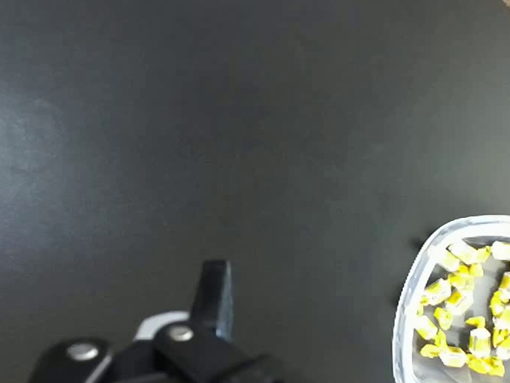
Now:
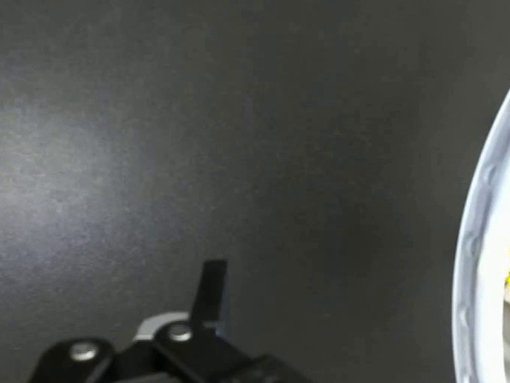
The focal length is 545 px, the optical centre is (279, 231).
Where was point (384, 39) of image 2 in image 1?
[367, 210]
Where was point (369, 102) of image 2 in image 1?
[358, 238]
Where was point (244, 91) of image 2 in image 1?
[298, 231]
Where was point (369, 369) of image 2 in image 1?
[348, 366]
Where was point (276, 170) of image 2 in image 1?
[311, 270]
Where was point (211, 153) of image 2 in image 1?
[280, 261]
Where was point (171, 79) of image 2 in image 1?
[263, 224]
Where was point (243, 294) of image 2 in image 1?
[289, 330]
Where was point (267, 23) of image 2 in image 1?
[312, 200]
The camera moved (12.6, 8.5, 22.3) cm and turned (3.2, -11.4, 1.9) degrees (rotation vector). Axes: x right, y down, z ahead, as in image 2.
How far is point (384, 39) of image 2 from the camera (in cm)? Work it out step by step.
Match in image 1: (367, 210)
Lens distortion: small
Without the rotation = (367, 210) rotated by (-3.2, 11.4, -1.9) degrees = (483, 235)
Shift in y = 235 − 39 = 196 px
Pixels from centre = 235 − 231 = 4 px
Depth = (focal length × move down − pixels from centre × move ahead) / shift = (545 × 8.5 − 4 × 22.3) / 196 = (4632.5 − 89.2) / 196 = 4543.3 / 196 = 23.2 cm
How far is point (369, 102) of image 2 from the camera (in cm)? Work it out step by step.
Match in image 1: (358, 238)
Lens distortion: small
Without the rotation = (358, 238) rotated by (-3.2, 11.4, -1.9) degrees = (475, 265)
Shift in y = 265 − 102 = 163 px
Pixels from centre = 265 − 231 = 34 px
Depth = (focal length × move down − pixels from centre × move ahead) / shift = (545 × 8.5 − 34 × 22.3) / 163 = (4632.5 − 758.2) / 163 = 3874.3 / 163 = 23.8 cm
